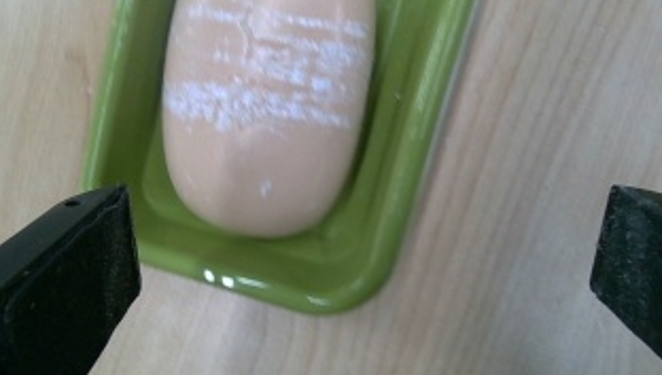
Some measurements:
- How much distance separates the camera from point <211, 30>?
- The distance from the camera to point <211, 30> is 12.0 cm.
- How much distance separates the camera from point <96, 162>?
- The distance from the camera to point <96, 162> is 12.6 cm.
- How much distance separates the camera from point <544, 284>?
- The distance from the camera to point <544, 284> is 15.5 cm.
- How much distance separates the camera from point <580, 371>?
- The distance from the camera to point <580, 371> is 15.7 cm.
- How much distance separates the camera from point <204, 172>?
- The distance from the camera to point <204, 172> is 12.5 cm.
